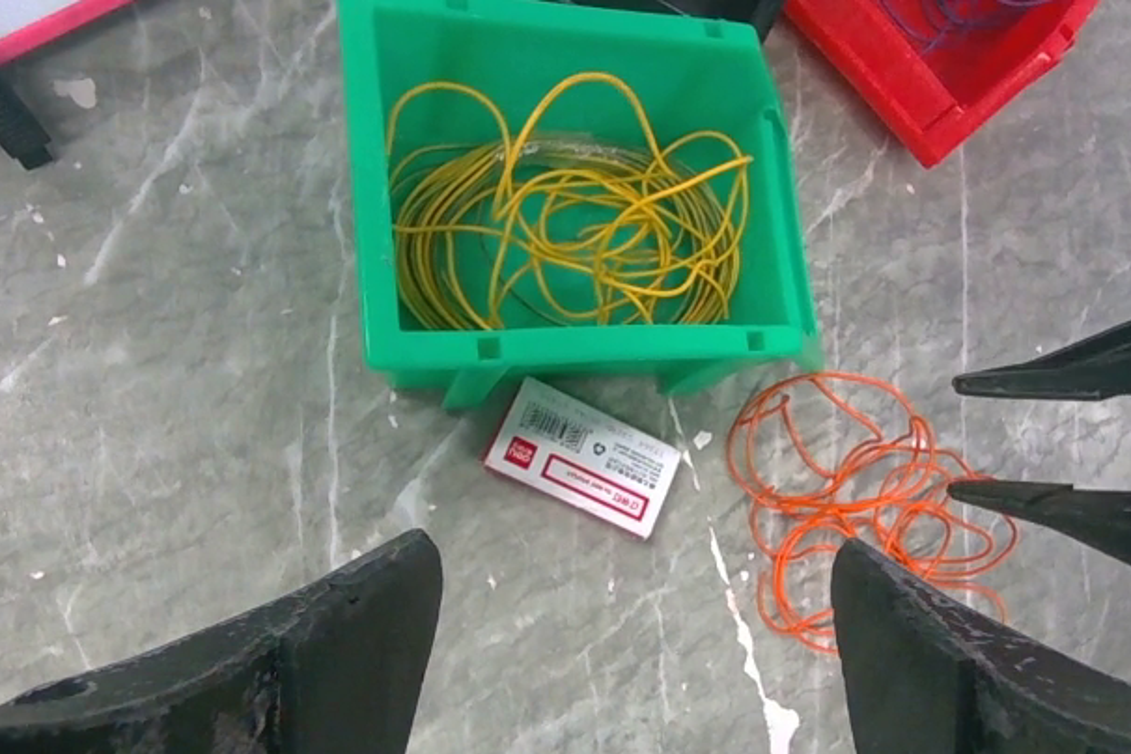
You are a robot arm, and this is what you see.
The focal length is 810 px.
Query: For this photo, is the green bin or the small red-and-white box closer to the camera?
Result: I'd say the green bin.
